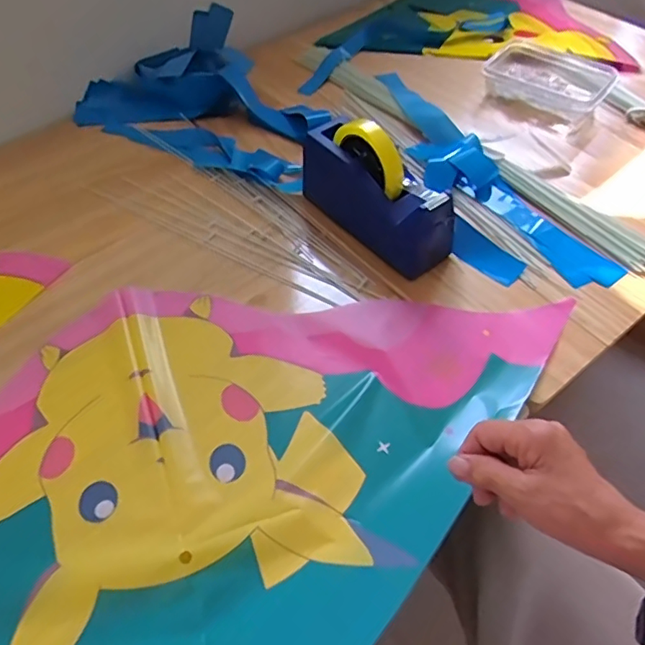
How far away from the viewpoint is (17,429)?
1.773 ft

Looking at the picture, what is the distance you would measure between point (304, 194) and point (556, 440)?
0.47 m

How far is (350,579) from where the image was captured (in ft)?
1.43

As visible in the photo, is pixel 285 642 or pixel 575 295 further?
pixel 575 295

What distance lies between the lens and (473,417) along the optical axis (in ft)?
1.71

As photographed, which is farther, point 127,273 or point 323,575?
point 127,273

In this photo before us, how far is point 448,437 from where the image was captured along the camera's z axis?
1.674 feet

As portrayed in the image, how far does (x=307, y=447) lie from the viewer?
52.0 centimetres

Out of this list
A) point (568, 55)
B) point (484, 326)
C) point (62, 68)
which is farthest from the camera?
point (62, 68)

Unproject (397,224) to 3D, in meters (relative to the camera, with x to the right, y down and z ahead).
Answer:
(0.081, -0.106, 0.607)

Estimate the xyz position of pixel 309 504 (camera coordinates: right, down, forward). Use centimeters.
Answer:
(-1.1, 15.8, 48.3)

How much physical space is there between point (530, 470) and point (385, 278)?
1.046 ft

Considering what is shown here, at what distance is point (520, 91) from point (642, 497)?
31.65 inches

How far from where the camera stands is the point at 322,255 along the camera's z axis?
2.227ft

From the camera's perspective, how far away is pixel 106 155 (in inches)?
31.03

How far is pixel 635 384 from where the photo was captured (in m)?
1.08

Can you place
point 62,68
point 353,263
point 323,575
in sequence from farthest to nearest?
point 62,68, point 353,263, point 323,575

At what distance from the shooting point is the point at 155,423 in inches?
21.10

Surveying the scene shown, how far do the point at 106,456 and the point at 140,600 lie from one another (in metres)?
0.14

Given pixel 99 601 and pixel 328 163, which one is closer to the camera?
pixel 99 601

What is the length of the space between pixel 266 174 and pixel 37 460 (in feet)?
1.43

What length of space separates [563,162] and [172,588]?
70.8 centimetres

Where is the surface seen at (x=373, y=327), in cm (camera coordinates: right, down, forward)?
(5.5, 0.6, 60.3)
